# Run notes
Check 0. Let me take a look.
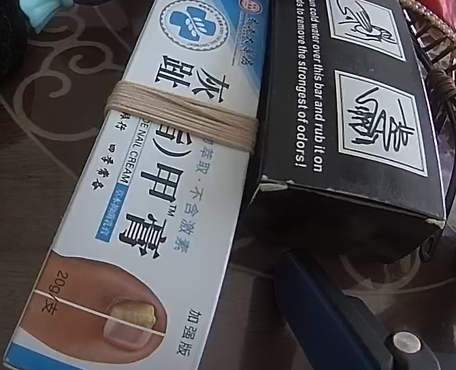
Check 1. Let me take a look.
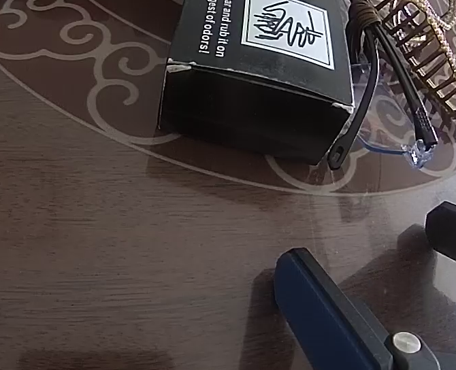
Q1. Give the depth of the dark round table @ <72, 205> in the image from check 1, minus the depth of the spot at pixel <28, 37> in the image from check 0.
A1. -2.6 cm.

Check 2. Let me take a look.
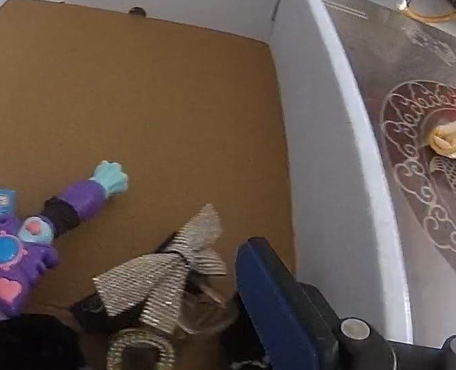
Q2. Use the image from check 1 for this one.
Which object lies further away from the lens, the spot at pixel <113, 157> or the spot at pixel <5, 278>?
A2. The spot at pixel <113, 157>.

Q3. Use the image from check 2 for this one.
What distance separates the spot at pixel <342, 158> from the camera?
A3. 22.2 cm.

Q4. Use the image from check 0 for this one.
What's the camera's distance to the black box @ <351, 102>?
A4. 11.9 cm.

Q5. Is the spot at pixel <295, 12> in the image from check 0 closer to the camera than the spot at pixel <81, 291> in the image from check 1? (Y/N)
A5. N.

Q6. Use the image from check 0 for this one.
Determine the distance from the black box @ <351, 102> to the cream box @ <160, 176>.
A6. 6.0 cm.

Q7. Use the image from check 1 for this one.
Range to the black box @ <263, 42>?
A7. 12.2 cm.

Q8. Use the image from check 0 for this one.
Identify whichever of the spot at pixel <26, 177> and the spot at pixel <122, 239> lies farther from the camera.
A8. The spot at pixel <26, 177>.

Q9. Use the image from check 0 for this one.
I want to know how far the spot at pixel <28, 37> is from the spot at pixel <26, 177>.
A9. 6.6 cm.

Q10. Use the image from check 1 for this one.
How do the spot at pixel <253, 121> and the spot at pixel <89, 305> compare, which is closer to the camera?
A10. The spot at pixel <89, 305>.

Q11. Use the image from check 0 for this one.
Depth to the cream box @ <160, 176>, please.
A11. 10.1 cm.

